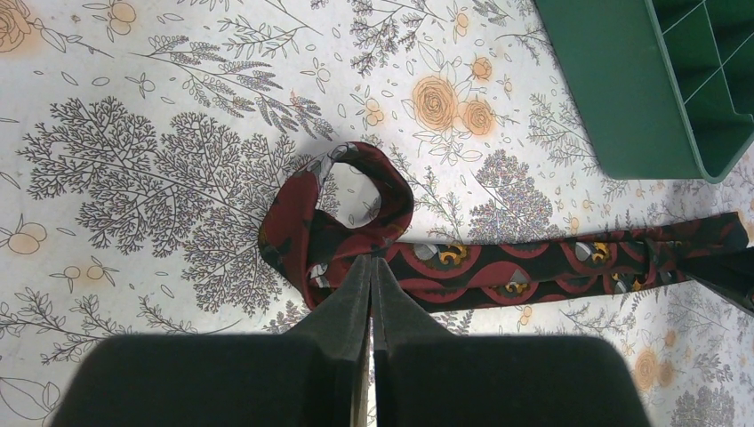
The straight-line distance between the gripper tips and the rigid green plastic tray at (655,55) is 10.7 inches.
For the fingertips to be even with the necktie, the arm must advance 2.3 inches.
Centering the tool tip on the necktie calls for a sideways translation of 2.1 inches to the right.
